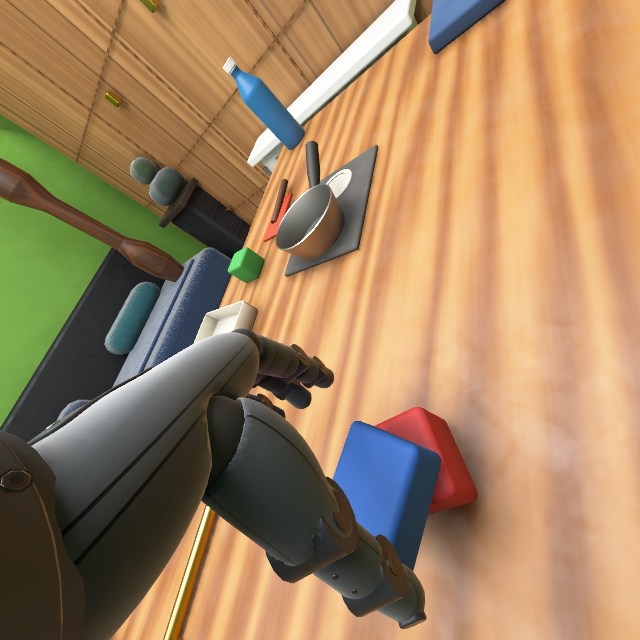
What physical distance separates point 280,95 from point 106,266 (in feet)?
5.868

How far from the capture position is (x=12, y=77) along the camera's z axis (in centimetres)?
148.9

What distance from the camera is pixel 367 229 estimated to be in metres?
0.416

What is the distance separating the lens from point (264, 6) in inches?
41.09

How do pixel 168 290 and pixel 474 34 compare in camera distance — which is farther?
pixel 168 290

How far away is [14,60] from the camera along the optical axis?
1408mm

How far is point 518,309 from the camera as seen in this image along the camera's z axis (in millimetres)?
233

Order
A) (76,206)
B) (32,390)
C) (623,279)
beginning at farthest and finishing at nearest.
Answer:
(76,206) > (32,390) > (623,279)

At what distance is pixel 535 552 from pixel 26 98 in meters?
2.579

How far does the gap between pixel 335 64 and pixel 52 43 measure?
1.283 m

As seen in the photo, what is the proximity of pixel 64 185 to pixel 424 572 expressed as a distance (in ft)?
10.039

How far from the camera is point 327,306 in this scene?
40.2cm

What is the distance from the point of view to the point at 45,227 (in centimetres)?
209.3

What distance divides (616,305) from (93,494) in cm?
27.6

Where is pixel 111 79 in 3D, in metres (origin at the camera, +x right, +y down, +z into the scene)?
(-0.988, -1.139, 1.393)

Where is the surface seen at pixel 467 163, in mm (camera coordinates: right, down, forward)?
(170, -181, 340)

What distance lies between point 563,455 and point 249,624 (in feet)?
1.009

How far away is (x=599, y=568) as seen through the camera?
0.151 metres

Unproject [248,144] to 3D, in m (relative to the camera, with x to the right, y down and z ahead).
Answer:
(-0.377, -0.926, 1.552)

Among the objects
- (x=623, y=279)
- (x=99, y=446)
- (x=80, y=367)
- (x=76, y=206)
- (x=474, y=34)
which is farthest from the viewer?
(x=76, y=206)

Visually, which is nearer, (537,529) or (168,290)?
(537,529)

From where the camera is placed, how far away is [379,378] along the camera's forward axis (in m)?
0.294

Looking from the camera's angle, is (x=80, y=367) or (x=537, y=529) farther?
(x=80, y=367)
